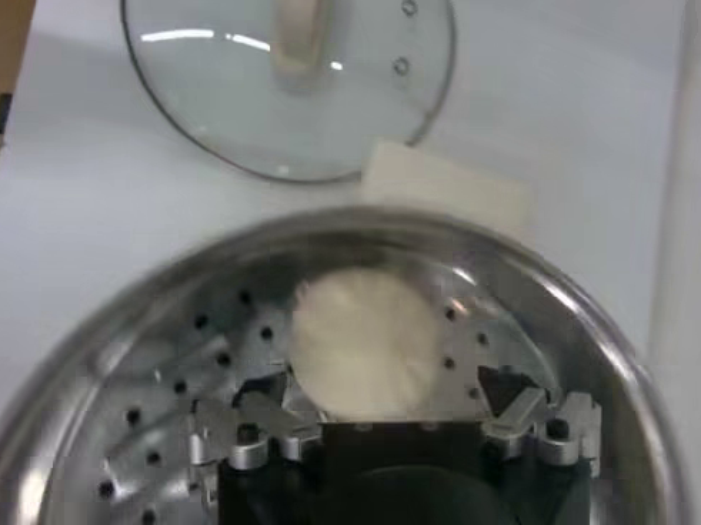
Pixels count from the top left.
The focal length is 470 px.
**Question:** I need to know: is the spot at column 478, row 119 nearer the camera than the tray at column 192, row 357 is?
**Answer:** nope

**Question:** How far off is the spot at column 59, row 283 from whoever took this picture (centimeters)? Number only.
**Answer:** 36.6

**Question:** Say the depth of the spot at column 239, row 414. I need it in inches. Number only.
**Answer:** 6.5

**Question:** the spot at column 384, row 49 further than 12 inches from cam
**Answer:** yep

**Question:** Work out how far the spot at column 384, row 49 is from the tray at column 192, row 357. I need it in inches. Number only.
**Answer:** 12.8

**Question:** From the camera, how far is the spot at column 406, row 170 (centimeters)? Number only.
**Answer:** 21.7

